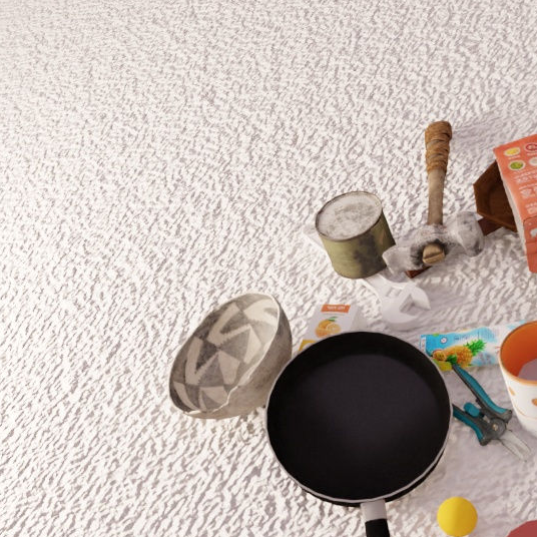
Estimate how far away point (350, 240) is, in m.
1.15
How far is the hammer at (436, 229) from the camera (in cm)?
122.1
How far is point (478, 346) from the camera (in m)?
1.03
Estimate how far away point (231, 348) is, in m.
1.08
